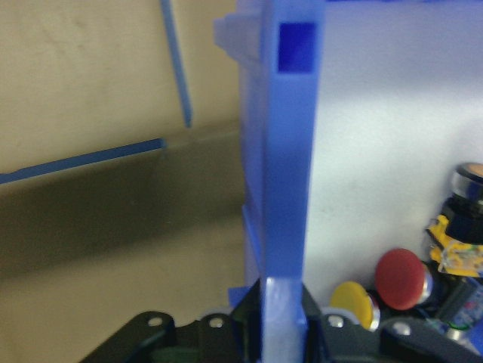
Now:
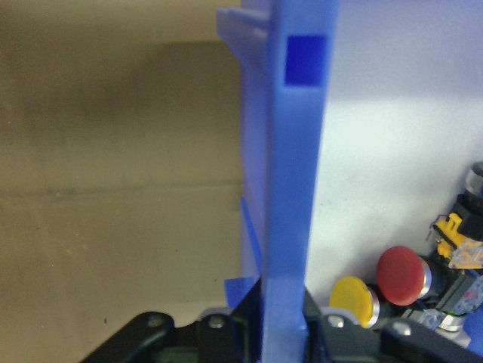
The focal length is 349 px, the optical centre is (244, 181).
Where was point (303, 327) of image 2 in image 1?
moved
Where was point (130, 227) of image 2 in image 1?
hidden
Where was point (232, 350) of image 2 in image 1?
on the gripper
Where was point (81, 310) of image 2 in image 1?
out of view
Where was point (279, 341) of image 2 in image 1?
moved
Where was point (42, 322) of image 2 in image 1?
out of view
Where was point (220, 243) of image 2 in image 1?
hidden
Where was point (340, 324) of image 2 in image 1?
on the gripper
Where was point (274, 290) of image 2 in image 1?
moved
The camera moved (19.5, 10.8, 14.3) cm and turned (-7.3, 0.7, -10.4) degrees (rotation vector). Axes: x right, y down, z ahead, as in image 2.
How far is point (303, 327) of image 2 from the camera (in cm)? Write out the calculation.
In image 1: it moved, so can't triangulate
Depth by eye ≈ 11.7 cm
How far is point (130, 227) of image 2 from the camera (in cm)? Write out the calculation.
In image 1: hidden, so can't triangulate
Depth by eye ≈ 29.4 cm
